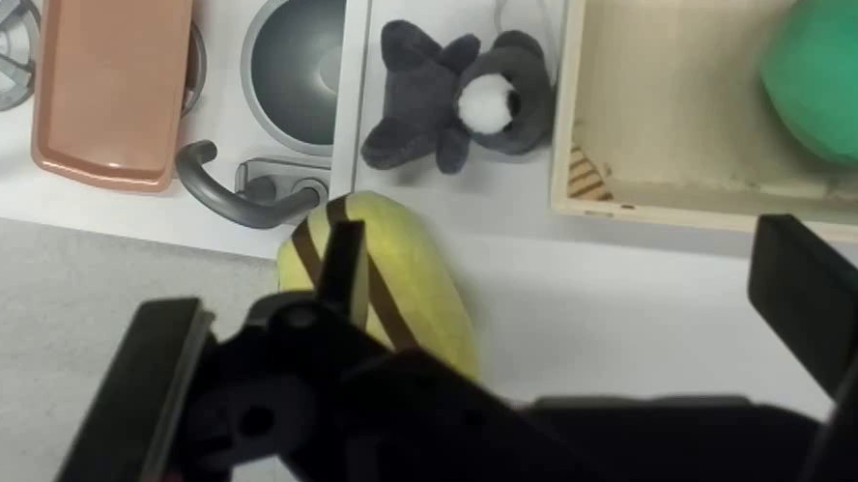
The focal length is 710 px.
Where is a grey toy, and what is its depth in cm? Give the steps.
Location: (468, 96)
Edges: (453, 173), (466, 35)
Size in pixels = √((466 − 453)² + (173 − 35)²) = 139 px
Physical size ≈ 4.6 cm
Distance from the camera = focal length × physical size / size in pixels = 710 × 4.6 / 139 = 23.5 cm
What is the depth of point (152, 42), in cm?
64.2
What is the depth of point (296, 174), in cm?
64.1
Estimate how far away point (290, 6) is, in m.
0.64
